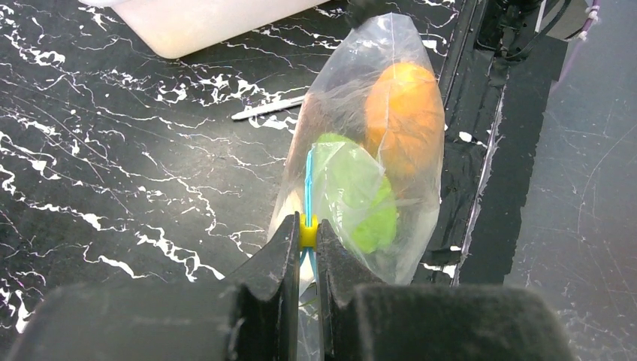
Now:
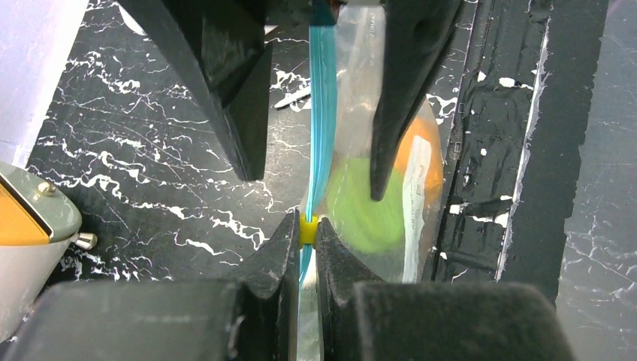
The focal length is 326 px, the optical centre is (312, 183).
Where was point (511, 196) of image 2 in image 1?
[460, 248]
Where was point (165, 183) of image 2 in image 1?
[81, 183]
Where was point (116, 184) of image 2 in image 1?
[9, 175]
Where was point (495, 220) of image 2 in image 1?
[443, 270]
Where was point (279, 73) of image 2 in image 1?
[240, 82]
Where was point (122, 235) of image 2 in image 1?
[8, 241]
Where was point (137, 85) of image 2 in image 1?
[61, 59]
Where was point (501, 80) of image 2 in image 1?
[460, 133]
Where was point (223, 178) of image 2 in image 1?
[158, 188]
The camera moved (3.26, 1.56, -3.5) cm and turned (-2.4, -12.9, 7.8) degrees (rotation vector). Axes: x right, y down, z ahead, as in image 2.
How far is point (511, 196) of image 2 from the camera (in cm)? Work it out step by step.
Same point in image 1: (460, 248)
Lens distortion: small
Without the rotation = (460, 248) rotated by (2.4, 12.9, -7.8) degrees = (567, 213)
Disparity in x = 567 − 511 = 56 px
Pixels from centre = 567 − 312 = 255 px
Depth = (focal length × move right − pixels from centre × move ahead) ÷ disparity = (326 × 3.26 − 255 × (-3.5)) ÷ 56 = (1062.76 − (-892.5)) ÷ 56 = 1955.26 ÷ 56 = 34.9 cm
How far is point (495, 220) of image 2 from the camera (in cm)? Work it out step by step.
Same point in image 1: (443, 270)
Lens distortion: small
Without the rotation = (443, 270) rotated by (2.4, 12.9, -7.8) degrees = (548, 240)
Disparity in x = 548 − 495 = 53 px
Pixels from centre = 548 − 312 = 236 px
Depth = (focal length × move right − pixels from centre × move ahead) ÷ disparity = (326 × 3.26 − 236 × (-3.5)) ÷ 53 = (1062.76 − (-826)) ÷ 53 = 1888.76 ÷ 53 = 35.6 cm
